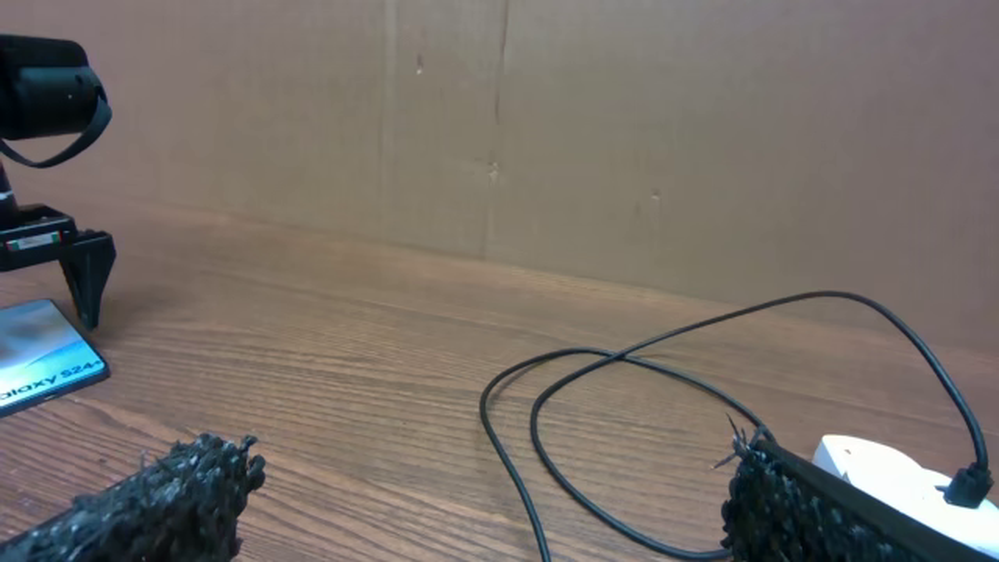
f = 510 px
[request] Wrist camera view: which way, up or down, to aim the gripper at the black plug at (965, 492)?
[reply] Down
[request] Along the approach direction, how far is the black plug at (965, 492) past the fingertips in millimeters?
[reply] 125 mm
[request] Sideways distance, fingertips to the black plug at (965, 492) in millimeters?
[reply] Right: 247 mm
